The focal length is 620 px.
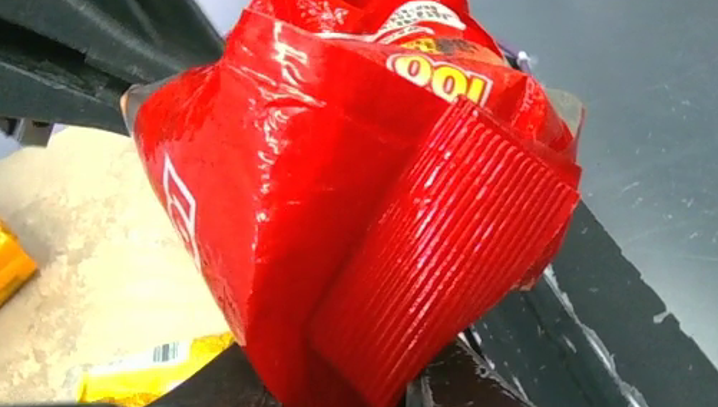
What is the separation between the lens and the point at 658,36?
50.0 centimetres

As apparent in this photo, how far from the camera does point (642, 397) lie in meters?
0.081

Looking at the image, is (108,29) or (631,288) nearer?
(108,29)

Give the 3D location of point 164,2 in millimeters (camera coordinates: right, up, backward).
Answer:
(-49, 51, -158)

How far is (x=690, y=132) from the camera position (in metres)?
0.430

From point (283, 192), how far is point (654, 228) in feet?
1.234

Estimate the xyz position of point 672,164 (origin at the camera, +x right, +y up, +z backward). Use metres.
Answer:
(0.222, 0.028, -0.419)

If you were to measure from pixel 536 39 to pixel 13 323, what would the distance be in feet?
1.708

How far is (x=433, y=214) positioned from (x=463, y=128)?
1.2 centimetres

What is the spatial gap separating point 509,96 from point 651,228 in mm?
345

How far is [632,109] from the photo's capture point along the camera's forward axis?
18.14 inches

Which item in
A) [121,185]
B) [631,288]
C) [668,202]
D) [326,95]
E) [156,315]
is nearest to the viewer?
[326,95]

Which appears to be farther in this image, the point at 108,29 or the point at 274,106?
the point at 108,29

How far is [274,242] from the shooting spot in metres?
0.077

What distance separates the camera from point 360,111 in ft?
0.254

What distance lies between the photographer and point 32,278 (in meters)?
0.574

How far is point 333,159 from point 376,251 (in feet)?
0.046

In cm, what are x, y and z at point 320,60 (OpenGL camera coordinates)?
(-0.5, 1.7, -7.5)

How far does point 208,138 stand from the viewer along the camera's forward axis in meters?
0.084

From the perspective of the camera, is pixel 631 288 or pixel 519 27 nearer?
pixel 631 288

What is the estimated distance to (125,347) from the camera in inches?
4.26

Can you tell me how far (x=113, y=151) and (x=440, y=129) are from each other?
2.100ft

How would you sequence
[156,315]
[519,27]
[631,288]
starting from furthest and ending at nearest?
[519,27] → [631,288] → [156,315]
